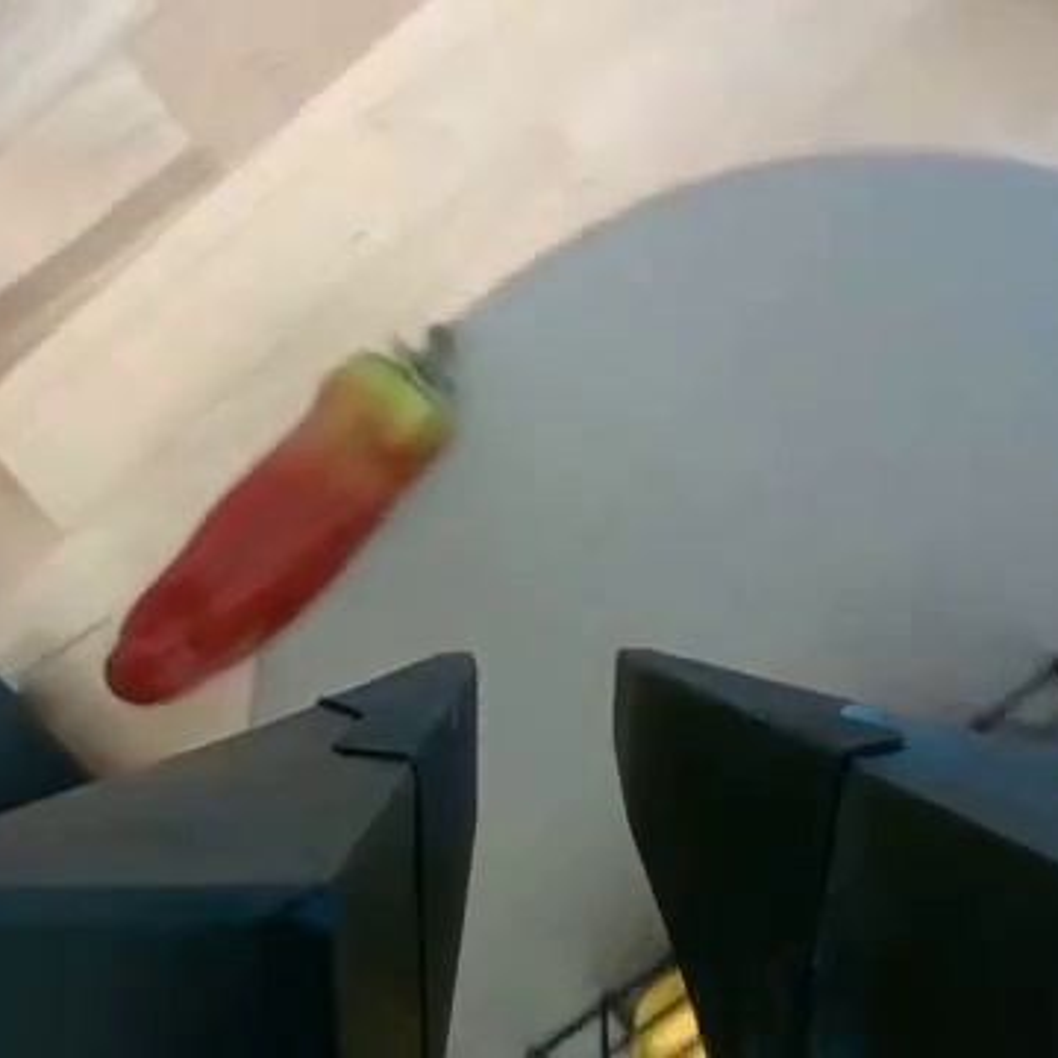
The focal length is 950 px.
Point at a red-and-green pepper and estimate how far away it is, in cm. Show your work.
Position in the image: (271, 530)
Edges: (135, 704), (452, 337)
Size in pixels = sqrt((452 - 135)^2 + (704 - 337)^2) = 485 px
Actual size ≈ 14.1 cm
Depth = focal length * actual size / size in pixels = 950 * 14.1 / 485 = 27.6 cm
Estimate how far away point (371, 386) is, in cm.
25.0
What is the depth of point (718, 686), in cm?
8.7
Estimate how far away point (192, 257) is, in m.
0.279
